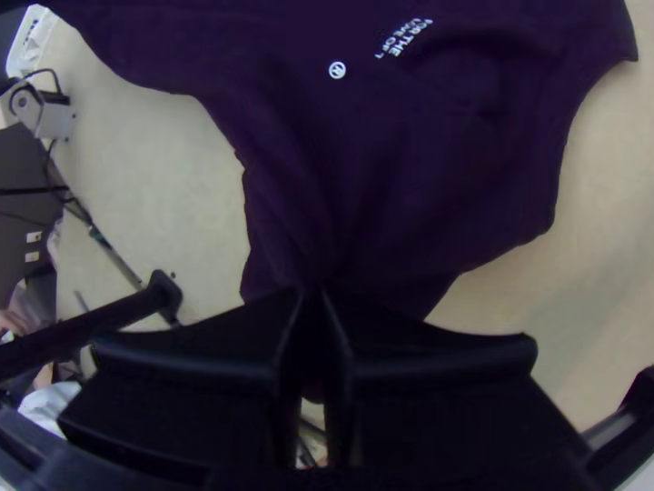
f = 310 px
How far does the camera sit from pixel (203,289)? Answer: 29.7 cm.
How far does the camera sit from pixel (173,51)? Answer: 19.4 cm.
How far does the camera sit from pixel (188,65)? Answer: 19.2 cm.
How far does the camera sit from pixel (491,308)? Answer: 22.5 cm.
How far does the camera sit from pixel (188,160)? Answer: 27.5 cm.
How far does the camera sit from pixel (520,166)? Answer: 17.4 cm.
